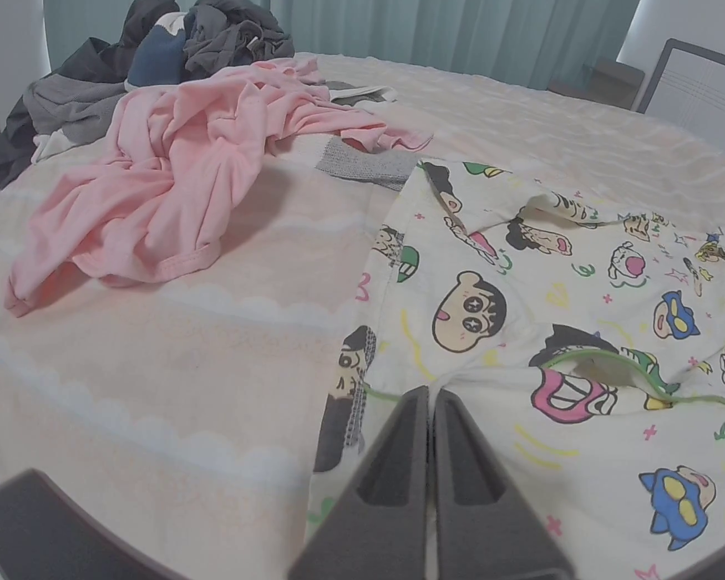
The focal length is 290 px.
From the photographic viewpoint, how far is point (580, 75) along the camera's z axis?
0.963 metres

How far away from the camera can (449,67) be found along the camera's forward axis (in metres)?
1.002

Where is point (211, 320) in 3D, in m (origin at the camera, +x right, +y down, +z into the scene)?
(-0.083, 0.018, 0.156)

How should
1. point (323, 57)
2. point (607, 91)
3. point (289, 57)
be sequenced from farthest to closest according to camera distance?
point (607, 91)
point (323, 57)
point (289, 57)

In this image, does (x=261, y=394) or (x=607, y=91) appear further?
(x=607, y=91)

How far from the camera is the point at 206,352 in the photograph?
0.145 meters

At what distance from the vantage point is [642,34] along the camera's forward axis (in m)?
0.589

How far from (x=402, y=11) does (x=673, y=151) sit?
1.129 metres

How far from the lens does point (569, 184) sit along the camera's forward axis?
0.832ft

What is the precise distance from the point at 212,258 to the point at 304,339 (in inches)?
3.21

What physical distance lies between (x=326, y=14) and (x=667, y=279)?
1408mm

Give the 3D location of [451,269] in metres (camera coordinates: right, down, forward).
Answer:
(0.056, -0.012, 0.174)

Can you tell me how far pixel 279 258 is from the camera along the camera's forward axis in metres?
0.186

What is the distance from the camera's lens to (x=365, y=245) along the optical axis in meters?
0.193

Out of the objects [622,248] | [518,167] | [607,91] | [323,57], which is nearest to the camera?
[622,248]

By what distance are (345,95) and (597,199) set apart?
389 millimetres

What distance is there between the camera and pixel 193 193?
163 millimetres

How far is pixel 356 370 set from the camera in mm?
133

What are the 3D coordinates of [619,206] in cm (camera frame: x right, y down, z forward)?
(25.3, -7.7, 20.4)

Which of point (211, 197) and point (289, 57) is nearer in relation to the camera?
point (211, 197)

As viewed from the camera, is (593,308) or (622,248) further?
(622,248)

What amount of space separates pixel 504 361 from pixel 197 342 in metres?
0.157

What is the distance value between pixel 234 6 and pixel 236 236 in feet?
1.228
